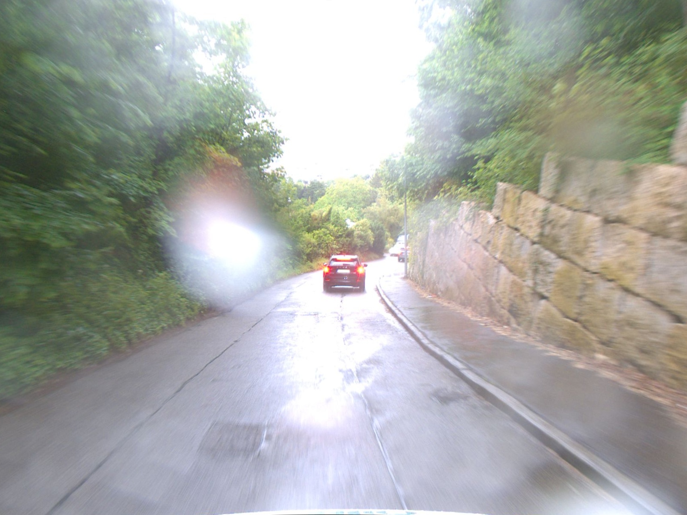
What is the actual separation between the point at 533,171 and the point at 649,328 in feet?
19.9

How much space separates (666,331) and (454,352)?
3.33 meters

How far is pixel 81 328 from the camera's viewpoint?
8.87 meters

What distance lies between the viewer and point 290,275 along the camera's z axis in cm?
4263

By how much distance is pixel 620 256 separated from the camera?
8.57 metres

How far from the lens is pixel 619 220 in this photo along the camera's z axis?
8647 mm

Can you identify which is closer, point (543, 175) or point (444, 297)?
point (543, 175)

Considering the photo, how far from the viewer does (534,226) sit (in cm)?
1190

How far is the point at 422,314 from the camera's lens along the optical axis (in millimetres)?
16104

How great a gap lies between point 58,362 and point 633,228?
6.95 metres

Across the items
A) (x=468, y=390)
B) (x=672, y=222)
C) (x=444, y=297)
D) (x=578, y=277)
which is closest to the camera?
(x=672, y=222)

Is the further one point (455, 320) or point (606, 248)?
point (455, 320)

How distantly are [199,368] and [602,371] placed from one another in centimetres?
501

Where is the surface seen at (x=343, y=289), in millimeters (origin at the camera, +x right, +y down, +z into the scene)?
(-14, 1241, 28014)

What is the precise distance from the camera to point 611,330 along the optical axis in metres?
8.60

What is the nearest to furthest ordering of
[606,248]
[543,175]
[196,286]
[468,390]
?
[468,390], [606,248], [543,175], [196,286]

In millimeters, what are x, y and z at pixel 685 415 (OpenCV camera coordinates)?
(2842, 1252, 5855)

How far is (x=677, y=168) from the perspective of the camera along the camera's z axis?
7399 mm

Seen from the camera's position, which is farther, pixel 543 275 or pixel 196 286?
pixel 196 286

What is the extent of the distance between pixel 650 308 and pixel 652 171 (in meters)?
1.51

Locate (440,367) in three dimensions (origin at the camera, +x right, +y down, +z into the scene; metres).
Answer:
(1.36, 1.47, 9.82)

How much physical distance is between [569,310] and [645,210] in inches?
91.8

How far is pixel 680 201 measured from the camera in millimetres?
7241
